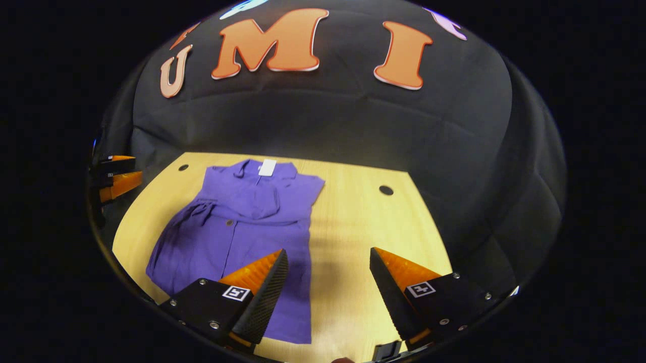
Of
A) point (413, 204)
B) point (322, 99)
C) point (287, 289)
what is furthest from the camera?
point (413, 204)

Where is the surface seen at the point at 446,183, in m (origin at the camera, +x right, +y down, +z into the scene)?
(0.542, -0.011, 0.570)

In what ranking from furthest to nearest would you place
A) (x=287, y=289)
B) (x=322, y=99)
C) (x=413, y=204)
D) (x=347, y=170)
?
1. (x=347, y=170)
2. (x=413, y=204)
3. (x=322, y=99)
4. (x=287, y=289)

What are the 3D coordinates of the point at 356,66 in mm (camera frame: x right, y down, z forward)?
(86, -364, 318)

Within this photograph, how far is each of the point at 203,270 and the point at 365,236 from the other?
1.251ft

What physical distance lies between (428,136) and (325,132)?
0.380 meters

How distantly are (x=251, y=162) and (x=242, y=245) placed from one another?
40.7 centimetres

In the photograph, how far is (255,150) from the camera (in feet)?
2.004

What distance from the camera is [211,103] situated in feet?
1.314

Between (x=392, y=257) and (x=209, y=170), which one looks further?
(x=209, y=170)

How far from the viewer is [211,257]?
238mm

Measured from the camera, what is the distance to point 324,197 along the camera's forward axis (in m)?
0.472

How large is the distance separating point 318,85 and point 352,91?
0.098 m

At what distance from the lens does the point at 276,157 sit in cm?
63.6

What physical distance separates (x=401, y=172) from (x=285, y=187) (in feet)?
1.610

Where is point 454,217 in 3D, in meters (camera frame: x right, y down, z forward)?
(0.631, 0.176, 0.582)

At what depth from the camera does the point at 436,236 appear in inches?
14.93

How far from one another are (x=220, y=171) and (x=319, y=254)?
1.512 feet

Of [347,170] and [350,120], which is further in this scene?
[347,170]

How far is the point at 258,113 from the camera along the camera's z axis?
0.455 m

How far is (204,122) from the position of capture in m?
0.463

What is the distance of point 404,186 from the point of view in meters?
0.572

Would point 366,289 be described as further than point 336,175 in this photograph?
No
